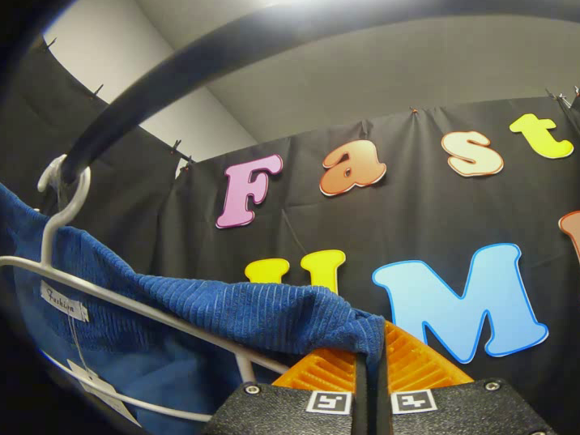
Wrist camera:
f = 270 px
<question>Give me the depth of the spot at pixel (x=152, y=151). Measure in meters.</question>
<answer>Roughly 1.120 meters from the viewpoint.</answer>
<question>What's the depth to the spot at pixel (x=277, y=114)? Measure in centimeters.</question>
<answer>Roughly 228.7 centimeters from the viewpoint.</answer>
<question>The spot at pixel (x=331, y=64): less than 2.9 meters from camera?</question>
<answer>Yes.</answer>
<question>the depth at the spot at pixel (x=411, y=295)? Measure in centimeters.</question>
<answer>Looks like 48.0 centimeters.</answer>
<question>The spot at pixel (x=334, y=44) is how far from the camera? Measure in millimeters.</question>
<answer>The depth is 1528 millimeters.</answer>
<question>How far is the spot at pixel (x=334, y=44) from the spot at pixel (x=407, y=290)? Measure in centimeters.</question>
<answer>Just about 194.5 centimeters.</answer>
